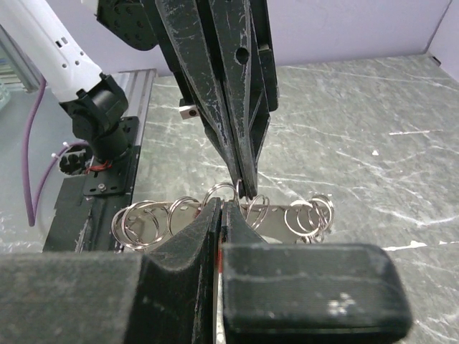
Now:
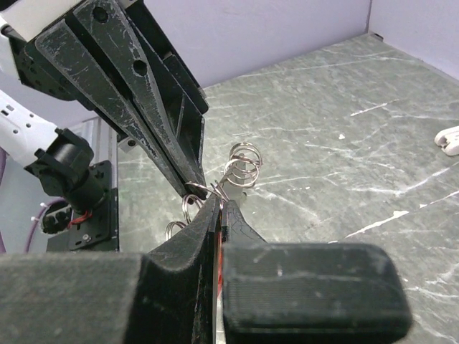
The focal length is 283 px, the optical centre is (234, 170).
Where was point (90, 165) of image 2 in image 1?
[121, 117]
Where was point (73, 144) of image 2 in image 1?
[112, 92]
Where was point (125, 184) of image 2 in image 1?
[149, 145]
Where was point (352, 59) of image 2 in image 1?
[403, 77]
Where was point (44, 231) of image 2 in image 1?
[62, 170]
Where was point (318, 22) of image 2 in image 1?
[378, 30]
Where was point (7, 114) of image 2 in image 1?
[60, 46]
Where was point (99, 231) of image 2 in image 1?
[115, 183]
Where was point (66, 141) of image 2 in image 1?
[106, 88]
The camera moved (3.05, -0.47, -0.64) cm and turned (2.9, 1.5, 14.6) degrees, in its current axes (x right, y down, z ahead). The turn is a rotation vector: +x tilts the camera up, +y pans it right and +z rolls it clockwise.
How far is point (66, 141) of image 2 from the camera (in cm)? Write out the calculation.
In image 1: (106, 88)
Lens distortion: small
With the camera's turn undone = (106, 88) rotated by (-2.9, -1.5, -14.6) degrees = (84, 138)
Disparity in x = 84 - 66 = 18 px
Pixels from centre = 84 - 234 = -150 px
Depth = (focal length * move right - pixels from centre * move ahead) / disparity = (283 * 3.05 - (-150) * (-0.64)) / 18 = (863.15 - 96) / 18 = 767.15 / 18 = 42.6 cm
